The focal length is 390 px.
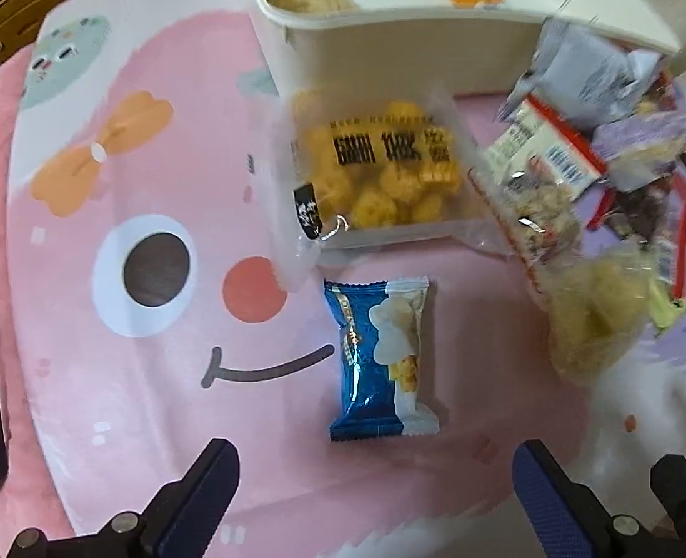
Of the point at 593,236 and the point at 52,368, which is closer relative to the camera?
the point at 52,368

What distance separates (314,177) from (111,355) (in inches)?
5.62

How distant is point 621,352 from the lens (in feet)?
0.58

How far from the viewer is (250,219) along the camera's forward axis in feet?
0.67

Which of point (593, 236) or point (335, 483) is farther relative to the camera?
point (593, 236)

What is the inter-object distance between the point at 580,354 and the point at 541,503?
0.12 metres

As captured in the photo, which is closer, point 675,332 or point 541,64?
point 541,64

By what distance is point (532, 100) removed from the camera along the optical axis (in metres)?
0.21

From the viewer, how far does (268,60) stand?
0.21m

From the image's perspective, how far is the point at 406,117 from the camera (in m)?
0.18

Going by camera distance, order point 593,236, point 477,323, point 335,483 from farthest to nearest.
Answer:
point 593,236 > point 477,323 > point 335,483

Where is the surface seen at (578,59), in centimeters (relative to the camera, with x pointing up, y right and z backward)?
(13.3, 12.8, -16.3)

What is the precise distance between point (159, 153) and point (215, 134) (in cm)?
3.7

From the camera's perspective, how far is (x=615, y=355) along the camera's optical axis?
17.6 centimetres

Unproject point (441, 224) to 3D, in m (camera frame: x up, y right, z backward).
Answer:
(0.026, 0.045, -0.174)

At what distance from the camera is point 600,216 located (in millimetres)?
220

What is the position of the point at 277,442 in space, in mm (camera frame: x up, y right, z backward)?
(-81, -34, -179)

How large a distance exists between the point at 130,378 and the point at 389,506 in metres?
0.16

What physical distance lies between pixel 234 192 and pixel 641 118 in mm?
257

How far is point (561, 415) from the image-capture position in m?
0.19

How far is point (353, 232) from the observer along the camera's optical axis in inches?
6.70

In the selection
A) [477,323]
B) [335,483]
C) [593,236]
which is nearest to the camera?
[335,483]

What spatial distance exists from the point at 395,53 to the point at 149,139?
6.09 inches
